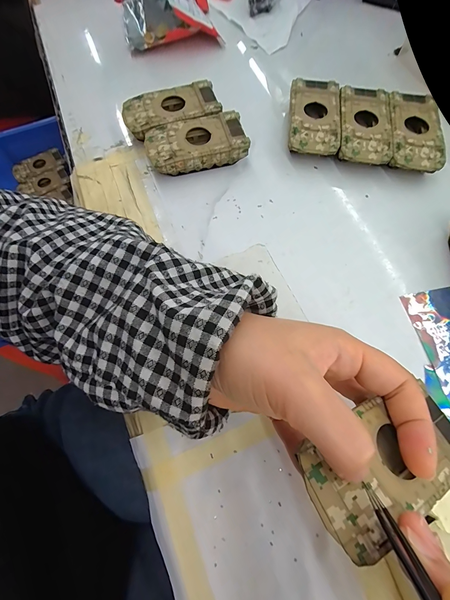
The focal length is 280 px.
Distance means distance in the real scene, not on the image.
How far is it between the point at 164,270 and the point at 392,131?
28.1cm

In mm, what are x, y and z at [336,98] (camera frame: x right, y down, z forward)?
(117, -211, 293)

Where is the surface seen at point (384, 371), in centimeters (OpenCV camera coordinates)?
(8.3, 3.7, 14.5)

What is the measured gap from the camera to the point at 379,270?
0.819ft

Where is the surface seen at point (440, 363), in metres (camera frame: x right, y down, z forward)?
(0.170, 0.050, 0.221)

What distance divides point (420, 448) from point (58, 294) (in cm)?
19.9

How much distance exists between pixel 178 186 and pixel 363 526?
286 mm

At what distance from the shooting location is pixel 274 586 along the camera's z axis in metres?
0.173

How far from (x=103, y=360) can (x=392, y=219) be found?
0.920 feet

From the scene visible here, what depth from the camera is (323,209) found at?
0.897 feet

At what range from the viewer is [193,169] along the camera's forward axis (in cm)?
27.8

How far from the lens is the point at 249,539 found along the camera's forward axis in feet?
0.592

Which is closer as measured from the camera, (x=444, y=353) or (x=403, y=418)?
(x=403, y=418)

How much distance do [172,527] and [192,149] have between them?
0.305m

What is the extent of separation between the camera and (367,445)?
10.6 cm

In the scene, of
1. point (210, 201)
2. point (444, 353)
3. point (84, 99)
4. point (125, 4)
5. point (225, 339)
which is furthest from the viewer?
point (84, 99)

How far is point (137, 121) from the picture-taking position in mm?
281

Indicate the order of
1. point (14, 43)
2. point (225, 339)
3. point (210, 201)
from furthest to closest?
point (14, 43) → point (210, 201) → point (225, 339)

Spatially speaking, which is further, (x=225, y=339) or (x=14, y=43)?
(x=14, y=43)

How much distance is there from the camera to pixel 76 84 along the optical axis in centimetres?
38.7

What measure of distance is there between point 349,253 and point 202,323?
189 mm

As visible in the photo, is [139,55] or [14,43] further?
[14,43]

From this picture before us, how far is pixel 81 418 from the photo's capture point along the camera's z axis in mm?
315
